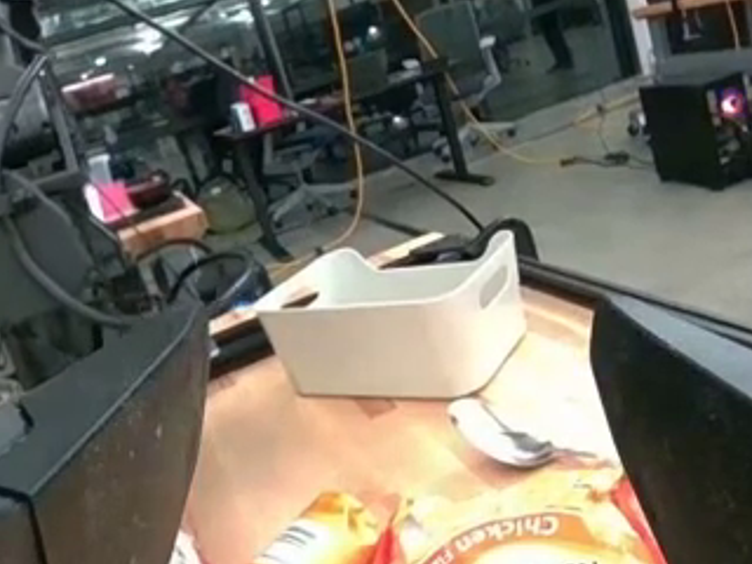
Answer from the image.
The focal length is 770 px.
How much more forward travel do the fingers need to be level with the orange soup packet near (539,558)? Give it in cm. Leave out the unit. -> 15.2
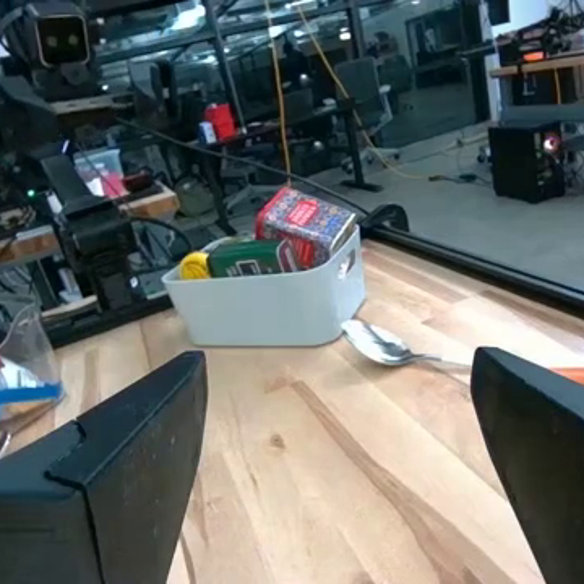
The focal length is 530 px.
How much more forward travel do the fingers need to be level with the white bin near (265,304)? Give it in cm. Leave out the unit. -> 38.6
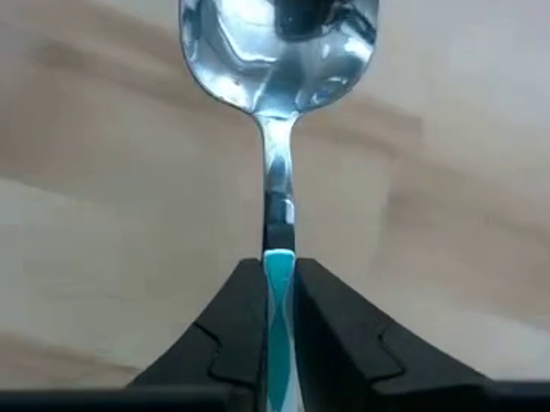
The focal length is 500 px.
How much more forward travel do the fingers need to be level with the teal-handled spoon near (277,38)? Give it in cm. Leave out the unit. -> 1.2
